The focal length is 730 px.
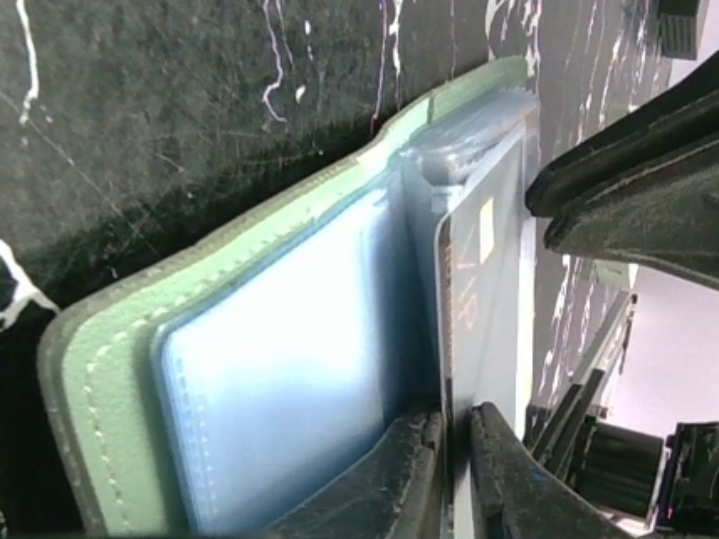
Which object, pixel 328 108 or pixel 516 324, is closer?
pixel 328 108

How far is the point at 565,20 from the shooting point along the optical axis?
24.9 centimetres

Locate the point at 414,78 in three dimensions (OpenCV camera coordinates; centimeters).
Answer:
(1.1, -3.8, 14.6)

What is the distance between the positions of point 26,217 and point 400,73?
0.08 metres

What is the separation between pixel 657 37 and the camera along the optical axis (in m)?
0.49

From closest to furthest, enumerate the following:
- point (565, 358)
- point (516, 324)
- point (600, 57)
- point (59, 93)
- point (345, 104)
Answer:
point (59, 93) → point (345, 104) → point (516, 324) → point (600, 57) → point (565, 358)

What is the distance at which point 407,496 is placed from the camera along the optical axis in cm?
9.2

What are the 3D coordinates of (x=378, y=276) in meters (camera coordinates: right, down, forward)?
(0.003, 0.001, 0.117)

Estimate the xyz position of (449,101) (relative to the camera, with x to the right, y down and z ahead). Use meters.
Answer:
(0.020, -0.036, 0.160)

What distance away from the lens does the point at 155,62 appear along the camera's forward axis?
85 mm

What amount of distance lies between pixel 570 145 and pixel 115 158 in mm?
243

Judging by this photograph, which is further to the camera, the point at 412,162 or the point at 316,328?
the point at 412,162

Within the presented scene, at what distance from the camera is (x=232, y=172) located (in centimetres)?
10.0

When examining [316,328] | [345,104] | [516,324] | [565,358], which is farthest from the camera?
[565,358]

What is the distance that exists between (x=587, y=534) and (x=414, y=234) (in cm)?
6.4

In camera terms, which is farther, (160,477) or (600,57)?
(600,57)

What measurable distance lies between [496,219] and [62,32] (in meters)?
0.09

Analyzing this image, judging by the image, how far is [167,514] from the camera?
0.08 metres

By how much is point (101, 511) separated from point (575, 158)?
12.5 cm

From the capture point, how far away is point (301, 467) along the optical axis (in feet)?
0.34

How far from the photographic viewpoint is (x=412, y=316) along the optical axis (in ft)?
0.43

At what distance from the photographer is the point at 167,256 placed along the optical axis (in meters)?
0.09
